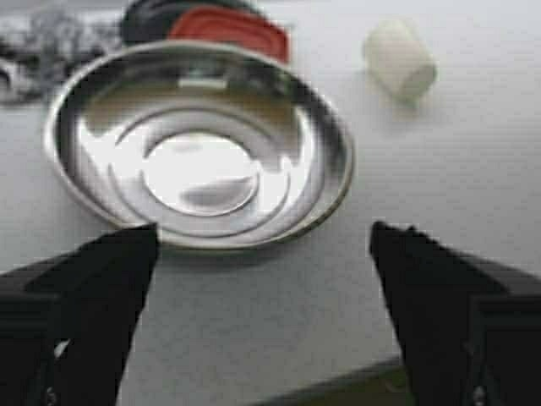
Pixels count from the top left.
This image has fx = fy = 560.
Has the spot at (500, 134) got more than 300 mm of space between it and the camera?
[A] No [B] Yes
B
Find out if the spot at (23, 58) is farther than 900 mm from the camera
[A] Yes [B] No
B
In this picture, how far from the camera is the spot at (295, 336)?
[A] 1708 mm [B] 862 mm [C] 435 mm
C
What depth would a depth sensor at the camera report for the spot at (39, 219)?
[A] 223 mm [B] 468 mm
B
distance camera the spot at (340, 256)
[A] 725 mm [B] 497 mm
B
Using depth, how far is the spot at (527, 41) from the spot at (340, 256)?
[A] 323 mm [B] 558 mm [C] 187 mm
B
